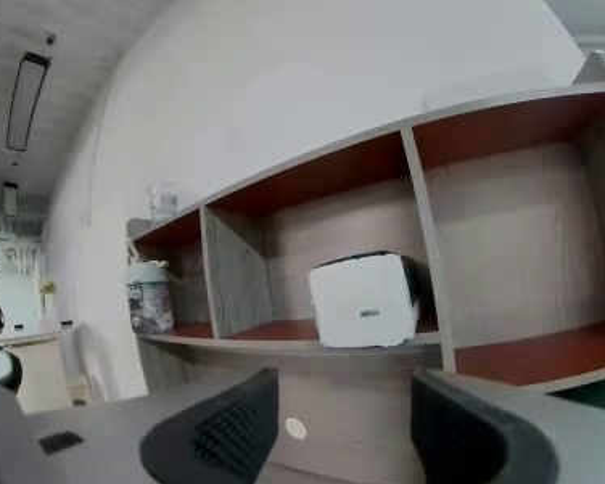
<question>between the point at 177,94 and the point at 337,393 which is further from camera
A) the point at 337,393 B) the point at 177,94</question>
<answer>B</answer>
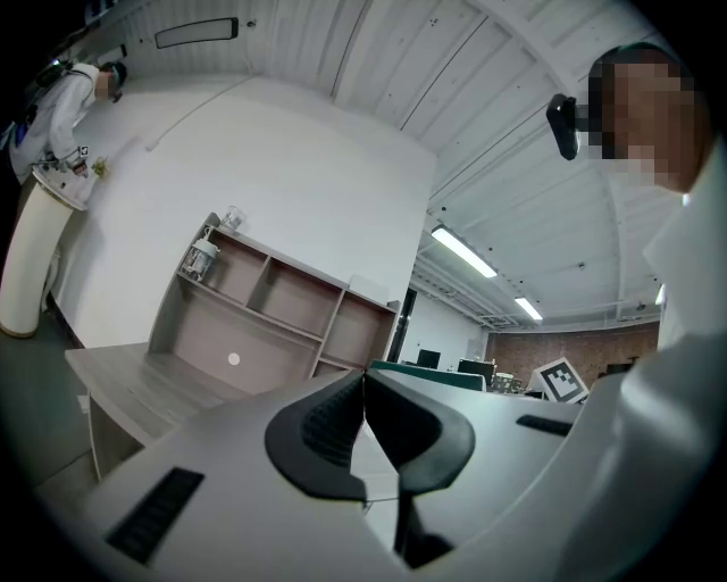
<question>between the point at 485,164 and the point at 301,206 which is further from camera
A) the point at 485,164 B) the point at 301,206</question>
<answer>A</answer>
